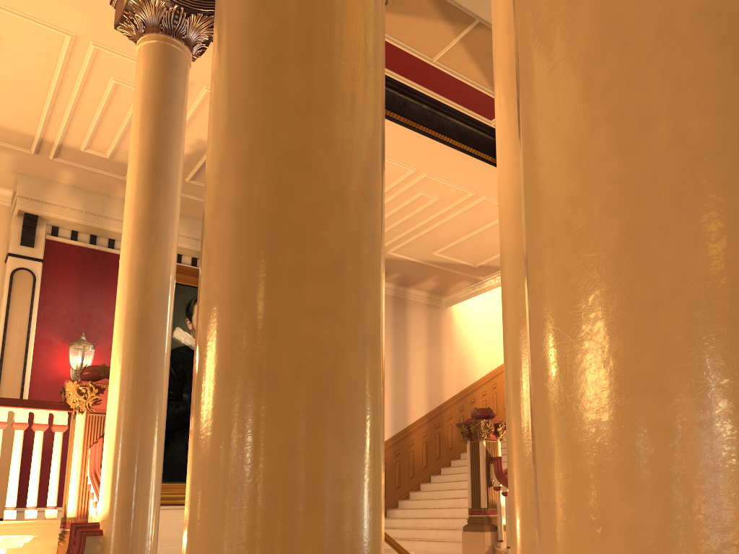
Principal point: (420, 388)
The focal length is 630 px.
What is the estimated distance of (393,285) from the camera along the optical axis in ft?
39.1

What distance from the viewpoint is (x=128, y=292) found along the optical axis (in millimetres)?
4009

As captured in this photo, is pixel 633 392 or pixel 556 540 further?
pixel 556 540

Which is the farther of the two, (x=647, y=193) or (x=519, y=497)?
(x=519, y=497)

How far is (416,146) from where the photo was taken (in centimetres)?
739

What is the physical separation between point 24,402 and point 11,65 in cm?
351

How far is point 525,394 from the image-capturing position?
1.59m

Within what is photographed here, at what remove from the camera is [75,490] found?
15.5 feet

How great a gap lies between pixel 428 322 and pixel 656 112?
1202 cm

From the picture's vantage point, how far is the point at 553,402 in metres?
0.48

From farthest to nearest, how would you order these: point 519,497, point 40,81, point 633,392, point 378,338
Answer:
1. point 40,81
2. point 519,497
3. point 378,338
4. point 633,392

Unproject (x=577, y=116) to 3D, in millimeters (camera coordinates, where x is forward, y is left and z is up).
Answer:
(471, -116, 205)

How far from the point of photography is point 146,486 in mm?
3840

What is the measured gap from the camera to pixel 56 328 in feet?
26.6

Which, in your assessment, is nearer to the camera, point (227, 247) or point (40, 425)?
point (227, 247)

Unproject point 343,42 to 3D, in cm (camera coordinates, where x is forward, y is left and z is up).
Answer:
(117, 15, 64)

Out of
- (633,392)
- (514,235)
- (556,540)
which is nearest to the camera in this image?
(633,392)

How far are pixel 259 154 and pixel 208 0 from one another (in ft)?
14.2

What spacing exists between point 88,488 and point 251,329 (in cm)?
436

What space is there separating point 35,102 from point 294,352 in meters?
7.22

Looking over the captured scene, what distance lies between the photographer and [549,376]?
485mm

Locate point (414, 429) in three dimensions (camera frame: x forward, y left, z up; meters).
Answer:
(11.73, 0.07, -0.76)

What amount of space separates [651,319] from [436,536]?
9037 mm
